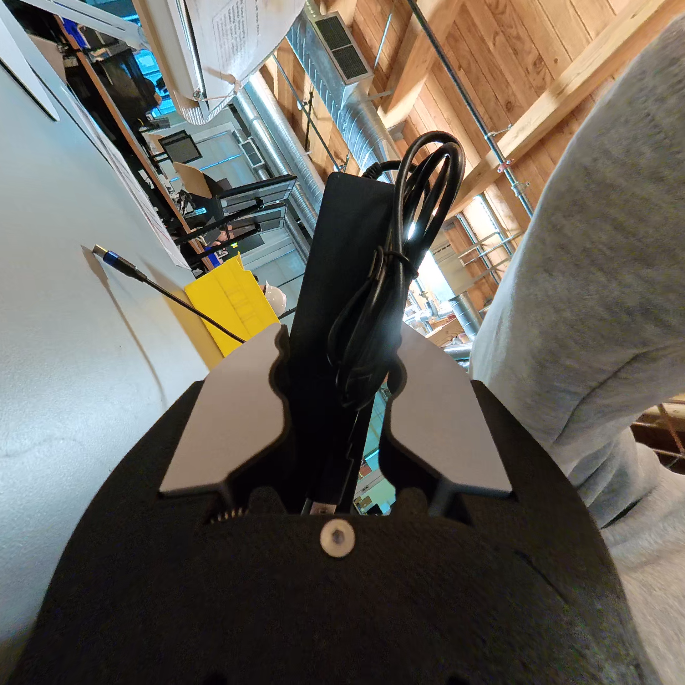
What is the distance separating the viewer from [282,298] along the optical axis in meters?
1.949

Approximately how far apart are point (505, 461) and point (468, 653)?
0.123 ft

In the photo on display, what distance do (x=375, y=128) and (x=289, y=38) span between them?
1.511 metres

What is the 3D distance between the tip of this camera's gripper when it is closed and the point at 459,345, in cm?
319.7

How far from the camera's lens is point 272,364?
0.098m

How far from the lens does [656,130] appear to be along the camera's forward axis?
0.081 m

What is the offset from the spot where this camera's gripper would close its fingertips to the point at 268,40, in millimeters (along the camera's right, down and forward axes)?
(-96, -388, 233)

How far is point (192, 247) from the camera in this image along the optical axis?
3178mm

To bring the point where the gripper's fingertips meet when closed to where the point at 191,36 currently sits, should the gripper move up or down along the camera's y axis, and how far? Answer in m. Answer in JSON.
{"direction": "up", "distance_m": 0.291}

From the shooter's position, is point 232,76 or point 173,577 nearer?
point 173,577

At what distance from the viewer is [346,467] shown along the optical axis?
0.129 m

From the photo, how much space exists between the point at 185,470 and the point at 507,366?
156mm

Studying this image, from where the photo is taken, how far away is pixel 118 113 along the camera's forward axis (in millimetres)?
1751

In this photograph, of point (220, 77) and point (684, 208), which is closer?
point (684, 208)

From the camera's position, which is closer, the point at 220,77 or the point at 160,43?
the point at 160,43

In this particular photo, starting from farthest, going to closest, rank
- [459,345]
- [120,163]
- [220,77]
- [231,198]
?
[459,345] > [231,198] > [120,163] > [220,77]

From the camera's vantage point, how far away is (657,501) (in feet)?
0.769

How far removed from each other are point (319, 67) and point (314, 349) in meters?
3.869

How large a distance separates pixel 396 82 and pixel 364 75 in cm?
32.1

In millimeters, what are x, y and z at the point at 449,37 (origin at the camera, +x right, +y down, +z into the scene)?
(944, -2684, 2530)

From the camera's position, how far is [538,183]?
8.172 ft

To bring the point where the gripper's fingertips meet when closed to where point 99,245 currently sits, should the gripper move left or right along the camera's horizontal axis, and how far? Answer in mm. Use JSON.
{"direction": "left", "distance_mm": 180}

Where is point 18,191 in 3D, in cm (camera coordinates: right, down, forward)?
(-16.6, -7.7, 14.8)

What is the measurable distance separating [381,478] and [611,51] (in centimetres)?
489.8

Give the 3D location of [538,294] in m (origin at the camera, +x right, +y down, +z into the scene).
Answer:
(0.086, -0.021, 0.126)

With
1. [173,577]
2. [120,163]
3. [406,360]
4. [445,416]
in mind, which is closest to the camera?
[173,577]

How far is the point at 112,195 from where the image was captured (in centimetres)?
35.6
